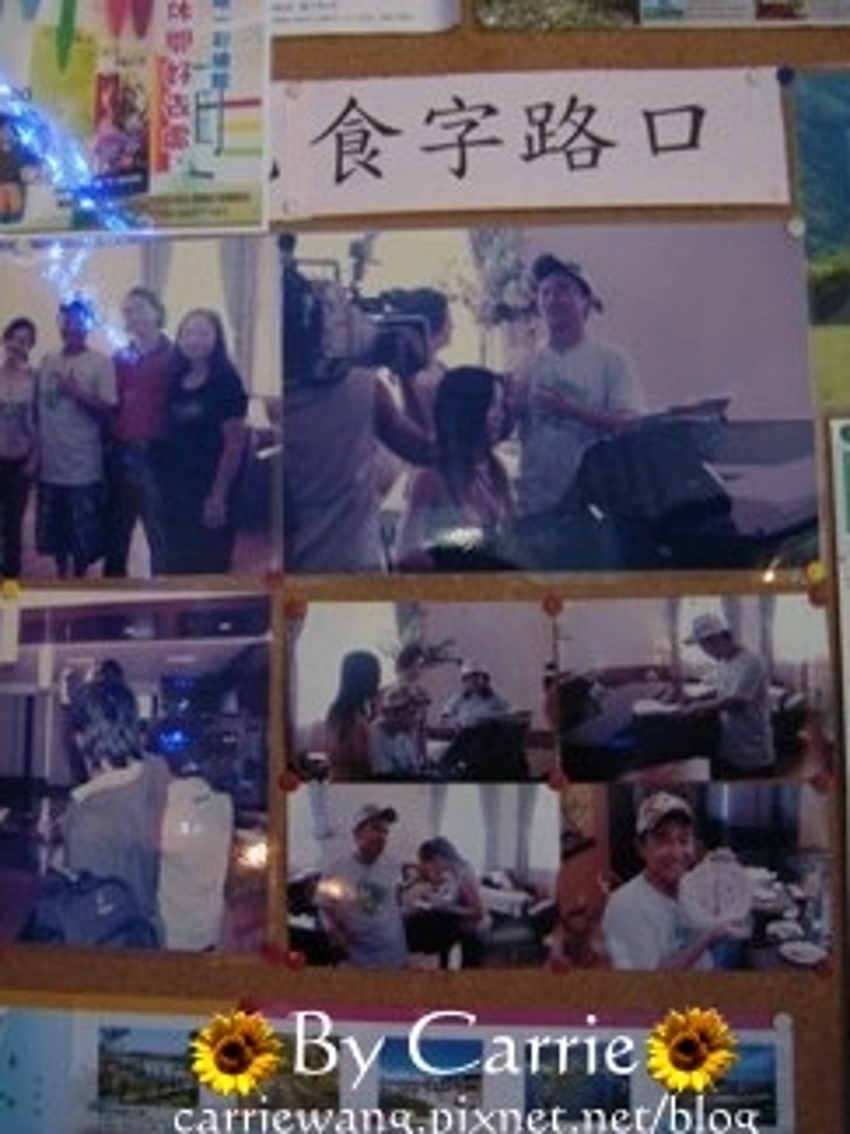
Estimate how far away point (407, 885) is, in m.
0.72
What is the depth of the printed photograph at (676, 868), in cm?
71.0
